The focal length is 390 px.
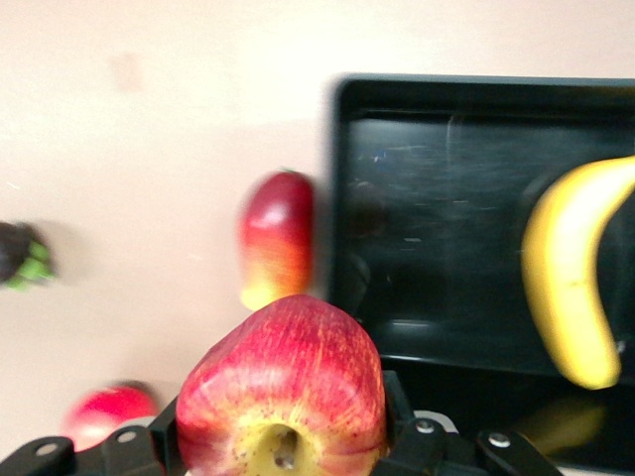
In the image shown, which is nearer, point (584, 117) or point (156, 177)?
point (584, 117)

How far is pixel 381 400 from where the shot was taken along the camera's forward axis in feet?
0.399

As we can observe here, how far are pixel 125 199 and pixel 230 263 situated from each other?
115 millimetres

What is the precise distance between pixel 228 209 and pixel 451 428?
0.249 meters

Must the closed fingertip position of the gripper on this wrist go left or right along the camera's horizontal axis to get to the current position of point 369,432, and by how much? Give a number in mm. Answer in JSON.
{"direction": "right", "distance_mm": 25}

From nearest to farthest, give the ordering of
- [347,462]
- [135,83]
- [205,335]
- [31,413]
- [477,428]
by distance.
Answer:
[347,462]
[477,428]
[135,83]
[205,335]
[31,413]

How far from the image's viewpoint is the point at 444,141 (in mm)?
304

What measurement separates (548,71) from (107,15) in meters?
0.354

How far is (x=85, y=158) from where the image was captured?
1.155ft

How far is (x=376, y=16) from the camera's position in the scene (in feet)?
0.952

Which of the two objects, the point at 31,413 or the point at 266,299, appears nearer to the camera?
the point at 266,299

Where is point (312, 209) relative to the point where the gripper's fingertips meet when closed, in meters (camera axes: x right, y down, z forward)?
(0.004, -0.087, 0.131)

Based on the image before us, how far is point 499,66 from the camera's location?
0.288 meters

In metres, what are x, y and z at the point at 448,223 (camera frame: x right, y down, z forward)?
(0.107, -0.016, 0.320)

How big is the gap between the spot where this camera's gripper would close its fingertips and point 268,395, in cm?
5.9

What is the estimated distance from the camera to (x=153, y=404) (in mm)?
412

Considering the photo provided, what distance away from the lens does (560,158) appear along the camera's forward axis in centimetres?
29.6

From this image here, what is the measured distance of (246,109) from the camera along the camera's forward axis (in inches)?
12.64

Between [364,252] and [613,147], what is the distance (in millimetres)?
206

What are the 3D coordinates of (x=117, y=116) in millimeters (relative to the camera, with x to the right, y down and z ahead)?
(-180, -111, 338)

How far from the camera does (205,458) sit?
0.114 meters

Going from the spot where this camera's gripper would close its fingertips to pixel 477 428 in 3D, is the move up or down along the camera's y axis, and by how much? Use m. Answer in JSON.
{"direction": "down", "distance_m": 0.075}

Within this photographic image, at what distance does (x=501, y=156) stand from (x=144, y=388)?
0.415m

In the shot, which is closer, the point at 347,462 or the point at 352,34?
the point at 347,462

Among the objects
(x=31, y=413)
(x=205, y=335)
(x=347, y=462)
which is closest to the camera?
(x=347, y=462)

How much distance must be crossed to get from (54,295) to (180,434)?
364 mm

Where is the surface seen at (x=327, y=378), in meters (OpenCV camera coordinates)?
(0.002, 0.040, 0.111)
